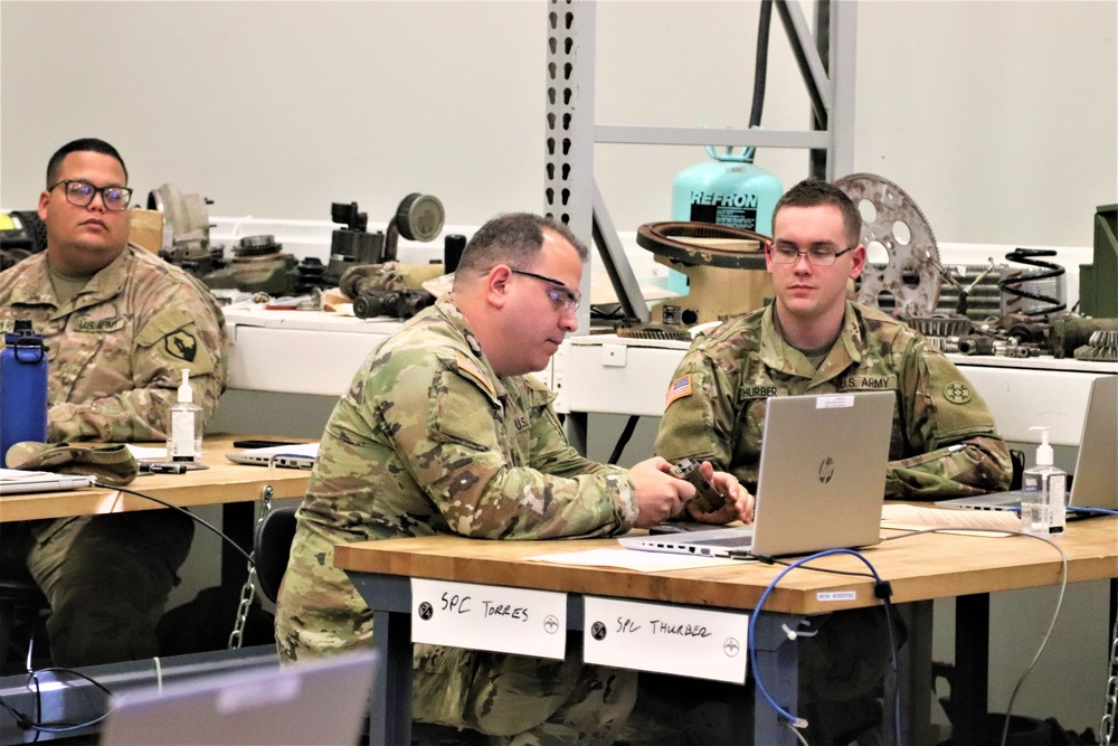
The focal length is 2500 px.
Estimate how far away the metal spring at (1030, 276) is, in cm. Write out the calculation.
Endpoints: (1032, 248), (1032, 317)
Real size ≈ 19.2 cm
Apparent size = 317 − 248 = 69 px
Distance from the camera = focal length × real size / apparent size = 2500 × 19.2 / 69 = 695.7 cm
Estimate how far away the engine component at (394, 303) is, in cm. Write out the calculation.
Endpoints: (352, 306), (434, 302)
Real size ≈ 24.0 cm
Apparent size = √((434 − 352)² + (306 − 302)²) = 82 px
Distance from the camera = focal length × real size / apparent size = 2500 × 24.0 / 82 = 731.7 cm
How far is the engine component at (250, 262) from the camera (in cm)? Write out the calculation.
Endpoints: (202, 278), (295, 289)
Real size ≈ 31.5 cm
Apparent size = √((295 − 202)² + (289 − 278)²) = 94 px
Distance from the camera = focal length × real size / apparent size = 2500 × 31.5 / 94 = 837.8 cm
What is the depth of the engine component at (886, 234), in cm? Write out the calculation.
Endpoints: (879, 175), (906, 318)
Real size ≈ 39.7 cm
Apparent size = √((906 − 879)² + (318 − 175)²) = 146 px
Distance from the camera = focal length × real size / apparent size = 2500 × 39.7 / 146 = 679.8 cm
